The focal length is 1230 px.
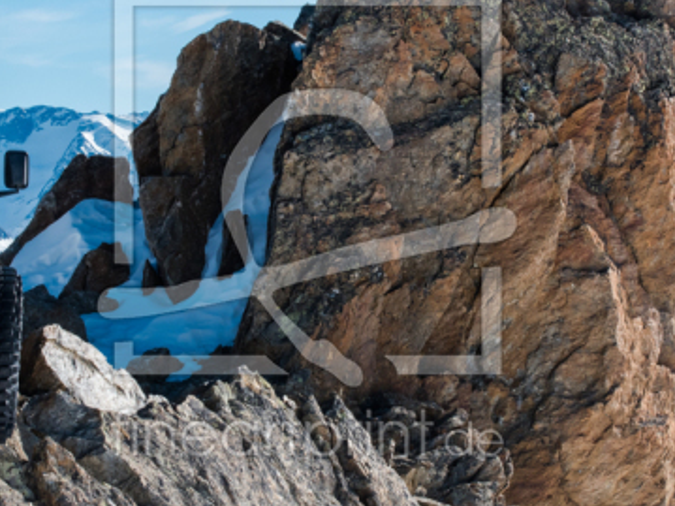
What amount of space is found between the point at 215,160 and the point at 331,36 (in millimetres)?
4129

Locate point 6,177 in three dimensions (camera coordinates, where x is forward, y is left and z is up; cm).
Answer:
(1048, 284, 65)

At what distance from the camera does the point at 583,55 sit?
820 inches

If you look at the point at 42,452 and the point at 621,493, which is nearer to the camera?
the point at 42,452

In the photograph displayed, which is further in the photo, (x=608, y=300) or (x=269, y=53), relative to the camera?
(x=269, y=53)

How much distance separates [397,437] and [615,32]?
8.48 metres

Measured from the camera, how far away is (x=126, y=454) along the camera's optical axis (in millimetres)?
11491

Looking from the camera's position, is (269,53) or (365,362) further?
(269,53)

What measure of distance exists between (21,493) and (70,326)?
8788 mm

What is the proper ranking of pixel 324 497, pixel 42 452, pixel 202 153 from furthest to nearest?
1. pixel 202 153
2. pixel 324 497
3. pixel 42 452

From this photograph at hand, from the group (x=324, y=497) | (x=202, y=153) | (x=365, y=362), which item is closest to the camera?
(x=324, y=497)

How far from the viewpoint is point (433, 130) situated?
1962cm

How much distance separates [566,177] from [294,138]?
446 cm

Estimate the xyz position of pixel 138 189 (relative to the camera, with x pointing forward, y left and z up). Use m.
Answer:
(25.13, 4.09, 1.31)

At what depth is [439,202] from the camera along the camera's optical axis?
1950 centimetres

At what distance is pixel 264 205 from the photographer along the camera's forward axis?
67.3 feet

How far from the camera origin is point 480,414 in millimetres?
19735

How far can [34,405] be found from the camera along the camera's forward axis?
11490 millimetres

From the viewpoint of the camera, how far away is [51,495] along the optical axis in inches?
400

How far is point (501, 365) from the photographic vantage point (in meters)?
19.9

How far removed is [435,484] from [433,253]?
365 cm

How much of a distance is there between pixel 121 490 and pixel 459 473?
326 inches

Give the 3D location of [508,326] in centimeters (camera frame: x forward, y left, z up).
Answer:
(1983, -274, -117)
